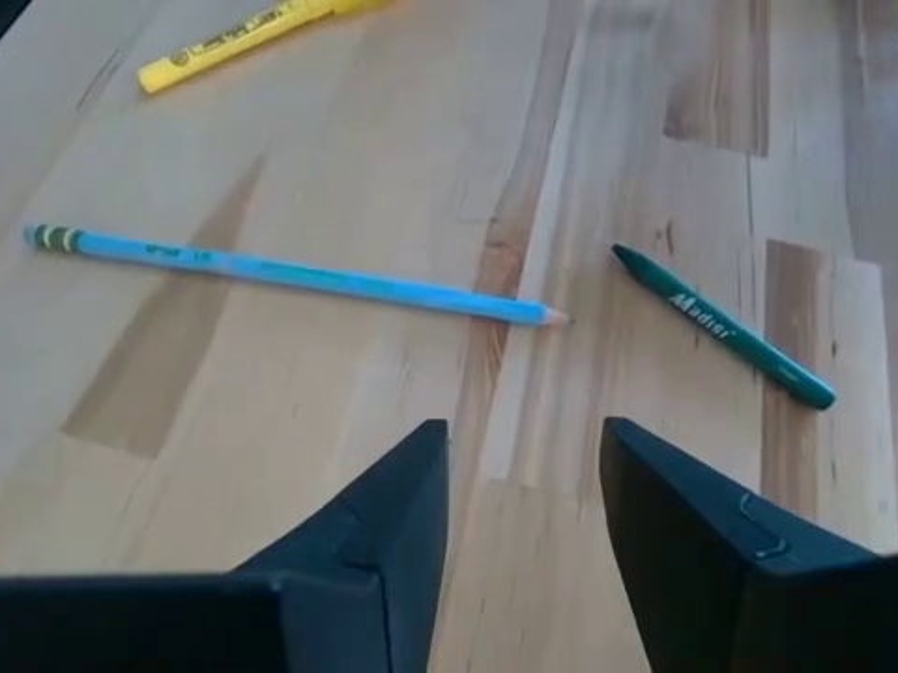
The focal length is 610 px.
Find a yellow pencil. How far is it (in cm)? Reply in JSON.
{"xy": [259, 30], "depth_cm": 24.5}
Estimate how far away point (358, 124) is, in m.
0.238
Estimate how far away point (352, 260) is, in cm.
21.2
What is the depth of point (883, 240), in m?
0.233
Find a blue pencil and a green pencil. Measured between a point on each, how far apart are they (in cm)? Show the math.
Blue pencil: at (58, 240), depth ≈ 20.2 cm
Green pencil: at (738, 337), depth ≈ 20.6 cm
Gap in the image plane ≈ 23.1 cm
Depth gap = 20.6 - 20.2 = 0.4 cm
Total distance = √(gap in the image plane² + depth gap²) = √(23.1² + 0.4²) = 23.1 cm
